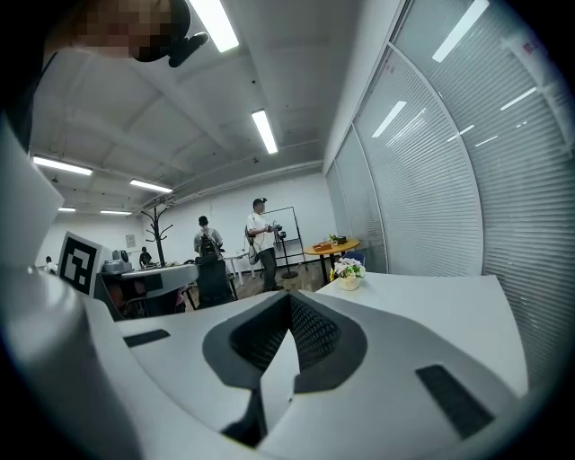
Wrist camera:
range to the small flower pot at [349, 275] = 30.3 inches
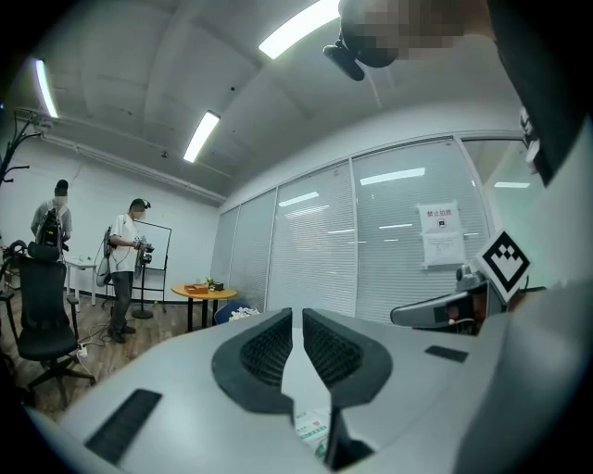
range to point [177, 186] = 104.3 inches
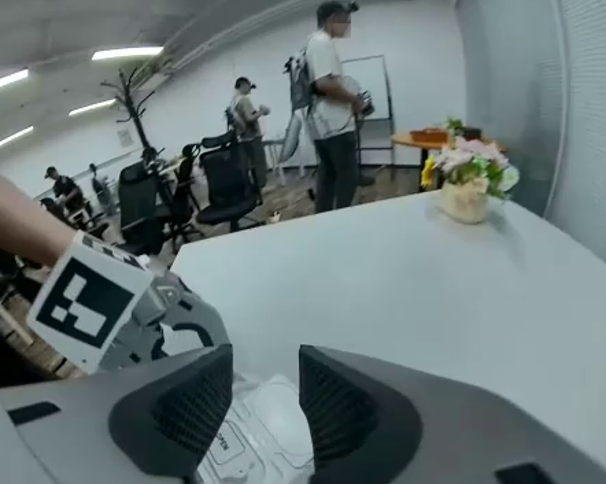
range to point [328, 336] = 10.8 inches
